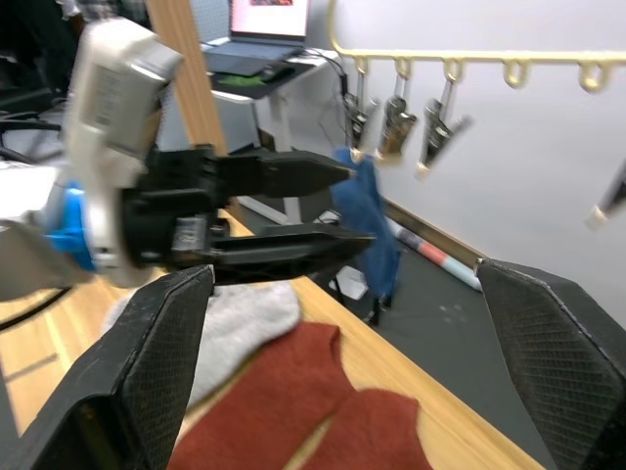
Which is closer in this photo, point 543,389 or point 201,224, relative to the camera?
point 543,389

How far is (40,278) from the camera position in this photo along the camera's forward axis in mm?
189

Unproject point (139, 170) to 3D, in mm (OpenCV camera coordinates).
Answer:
(-75, -26, 164)

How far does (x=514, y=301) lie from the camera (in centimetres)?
8.8

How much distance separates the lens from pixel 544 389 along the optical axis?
0.248ft

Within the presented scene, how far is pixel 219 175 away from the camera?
19.0cm

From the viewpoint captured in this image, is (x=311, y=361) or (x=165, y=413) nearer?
(x=165, y=413)

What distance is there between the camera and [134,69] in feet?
0.44

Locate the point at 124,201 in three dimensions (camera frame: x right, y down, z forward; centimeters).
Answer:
(-8.3, -1.3, 16.7)

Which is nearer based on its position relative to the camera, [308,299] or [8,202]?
[8,202]

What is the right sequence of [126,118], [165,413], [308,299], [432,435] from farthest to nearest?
1. [308,299]
2. [432,435]
3. [126,118]
4. [165,413]

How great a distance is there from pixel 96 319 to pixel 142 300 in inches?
16.12

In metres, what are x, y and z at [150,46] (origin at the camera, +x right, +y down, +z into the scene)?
(-0.062, -0.070, 0.143)

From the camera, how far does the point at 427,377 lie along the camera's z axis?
1.135 ft

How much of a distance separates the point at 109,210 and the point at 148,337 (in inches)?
4.50

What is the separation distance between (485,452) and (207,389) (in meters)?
0.24

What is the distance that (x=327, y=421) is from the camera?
326mm

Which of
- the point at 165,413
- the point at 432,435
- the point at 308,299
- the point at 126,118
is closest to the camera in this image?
the point at 165,413

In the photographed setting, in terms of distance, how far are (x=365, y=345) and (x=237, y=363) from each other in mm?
126

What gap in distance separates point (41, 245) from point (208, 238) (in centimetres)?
8.3

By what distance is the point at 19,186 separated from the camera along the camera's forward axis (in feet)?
0.57

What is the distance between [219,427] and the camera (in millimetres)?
320

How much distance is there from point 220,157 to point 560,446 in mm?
170
